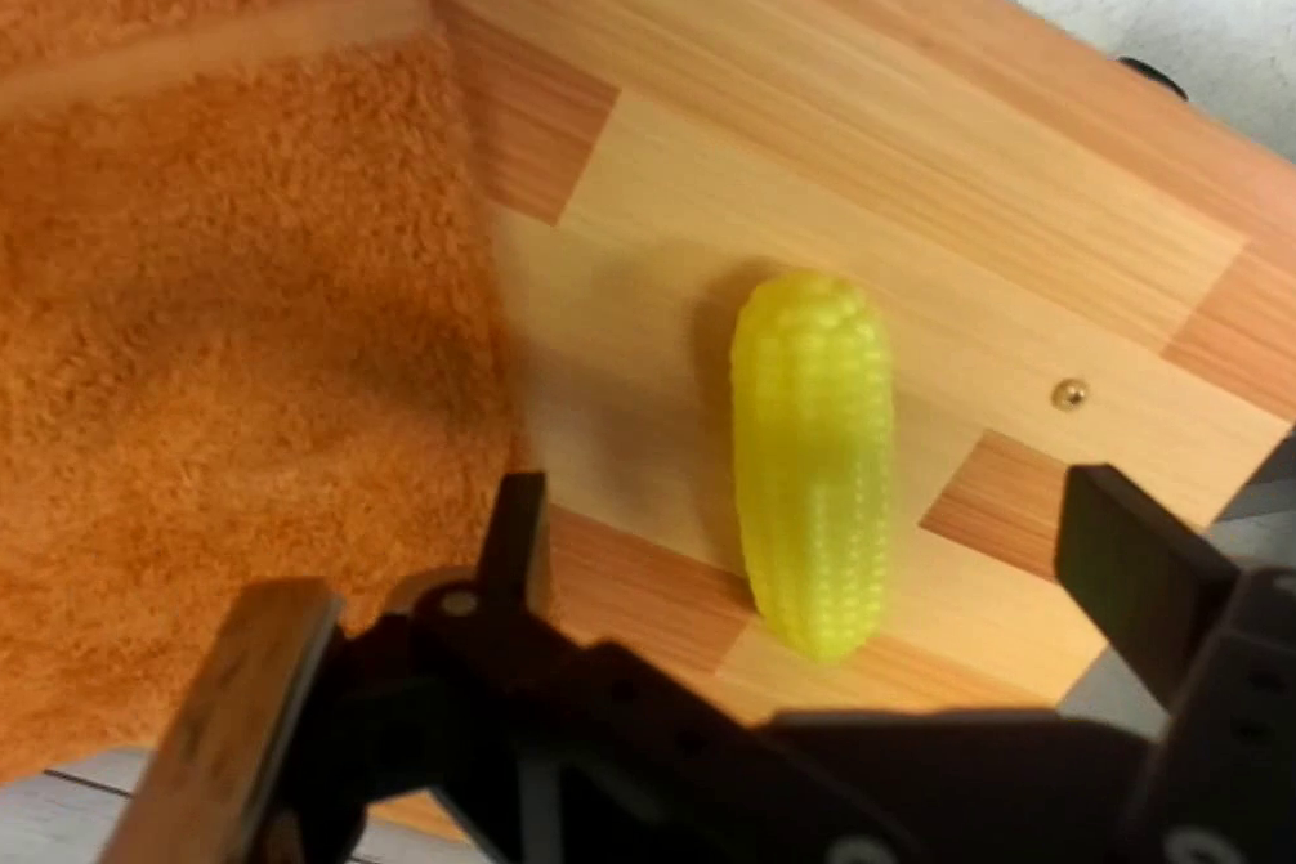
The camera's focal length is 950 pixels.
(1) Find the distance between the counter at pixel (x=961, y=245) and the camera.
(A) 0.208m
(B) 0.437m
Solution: A
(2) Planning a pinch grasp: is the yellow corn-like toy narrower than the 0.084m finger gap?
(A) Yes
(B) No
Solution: A
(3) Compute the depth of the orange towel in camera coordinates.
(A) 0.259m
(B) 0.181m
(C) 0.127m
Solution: B
